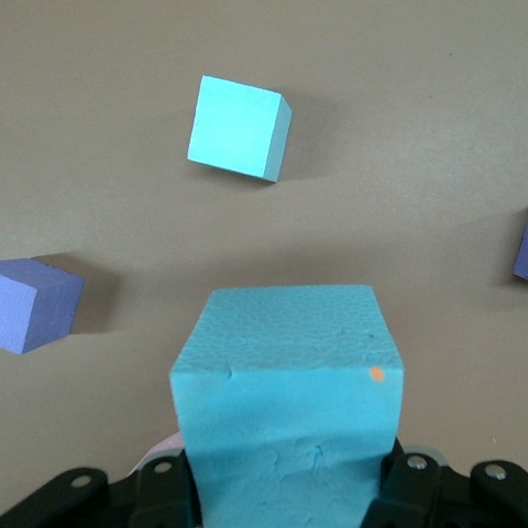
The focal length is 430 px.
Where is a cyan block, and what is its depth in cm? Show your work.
Location: (287, 373)
Edge pixels: (175, 406), (399, 406)
Apparent size = 399 - 175 = 224 px
True size ≈ 5.7 cm
Depth = focal length × true size / apparent size = 430 × 5.7 / 224 = 10.9 cm
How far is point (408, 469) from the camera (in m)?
0.11
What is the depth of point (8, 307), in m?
0.34
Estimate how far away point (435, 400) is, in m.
0.38
